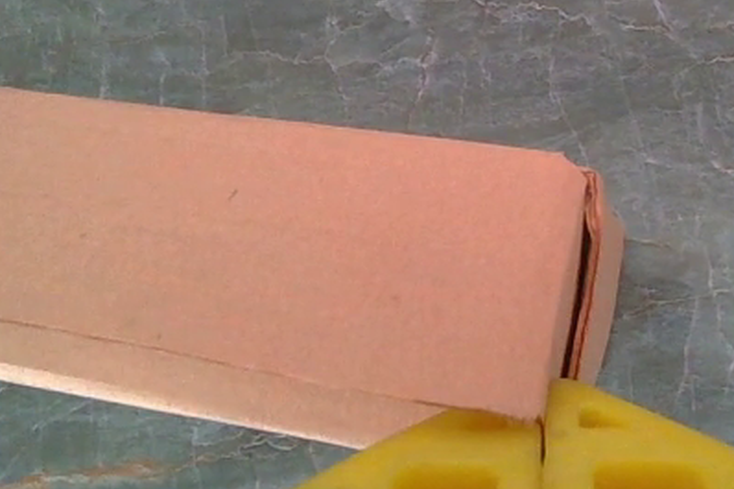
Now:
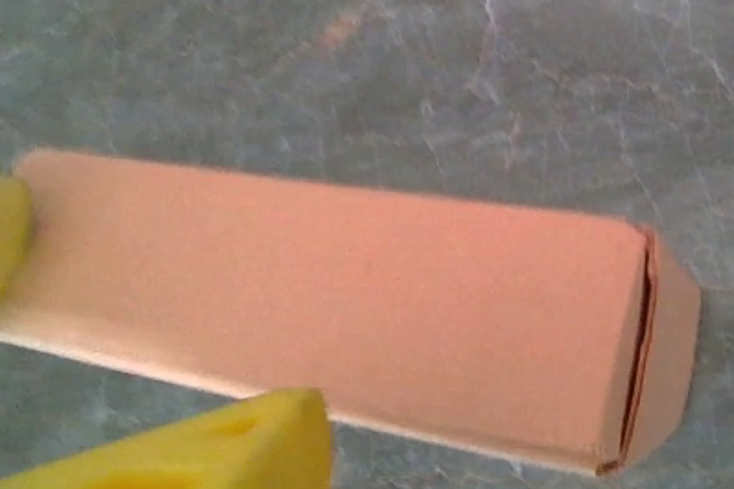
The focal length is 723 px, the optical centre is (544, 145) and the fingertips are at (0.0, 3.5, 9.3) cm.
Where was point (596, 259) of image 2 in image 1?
[533, 197]
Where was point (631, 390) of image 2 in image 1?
[571, 342]
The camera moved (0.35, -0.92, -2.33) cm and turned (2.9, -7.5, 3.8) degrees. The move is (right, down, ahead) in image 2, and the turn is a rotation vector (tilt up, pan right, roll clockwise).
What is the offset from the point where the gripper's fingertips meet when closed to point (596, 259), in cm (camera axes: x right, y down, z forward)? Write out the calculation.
Same point in image 1: (533, 197)
Lens distortion: small
Without the rotation = (533, 197) rotated by (-2.9, 7.5, -3.8) degrees = (633, 232)
Parallax in x = 633 - 596 = 37 px
Pixels from centre = 633 - 544 = 89 px
Depth = (focal length · move right - pixels from centre · move ahead) / parallax = (723 · 0.35 - 89 · (-2.33)) / 37 = (253.05 - (-207.37)) / 37 = 460.42 / 37 = 12.4 cm
Right of the camera = (x - centre x) · depth / focal length = (596 - 544) · 12.4 / 723 = 0.9 cm
Down from the camera = (y - centre y) · depth / focal length = (259 - 145) · 12.4 / 723 = 2.0 cm
From the fingertips = (right, down, depth) - fingertips = (0.9, 2.0, 12.4) - (0.0, 3.5, 9.3) = (0.9, -1.5, 3.1) cm
Would closing now pinch that exact spot? no
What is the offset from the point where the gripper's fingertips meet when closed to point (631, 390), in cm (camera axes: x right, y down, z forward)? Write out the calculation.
Same point in image 1: (571, 342)
Lens distortion: small
Without the rotation = (571, 342) rotated by (-2.9, 7.5, -3.8) degrees = (683, 380)
Parallax in x = 683 - 631 = 52 px
Pixels from centre = 683 - 544 = 139 px
Depth = (focal length · move right - pixels from centre · move ahead) / parallax = (723 · 0.35 - 139 · (-2.33)) / 52 = (253.05 - (-323.87)) / 52 = 576.92 / 52 = 11.1 cm
Right of the camera = (x - centre x) · depth / focal length = (631 - 544) · 11.1 / 723 = 1.3 cm
Down from the camera = (y - centre y) · depth / focal length = (390 - 145) · 11.1 / 723 = 3.8 cm
From the fingertips = (right, down, depth) - fingertips = (1.3, 3.8, 11.1) - (0.0, 3.5, 9.3) = (1.3, 0.3, 1.8) cm
Would closing now pinch that exact spot? maybe
